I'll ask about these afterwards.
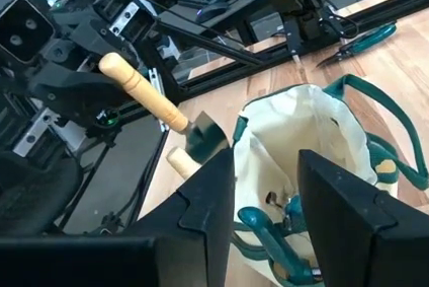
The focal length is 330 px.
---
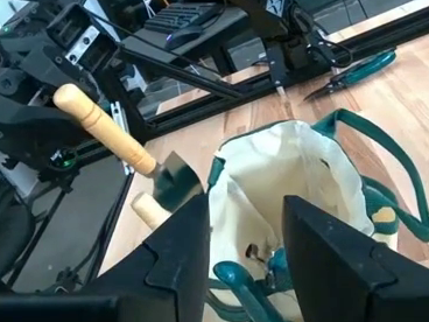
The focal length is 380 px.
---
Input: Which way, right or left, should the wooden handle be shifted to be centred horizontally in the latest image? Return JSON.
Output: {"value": "right"}
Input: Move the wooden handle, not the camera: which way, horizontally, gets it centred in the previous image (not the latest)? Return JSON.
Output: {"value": "right"}
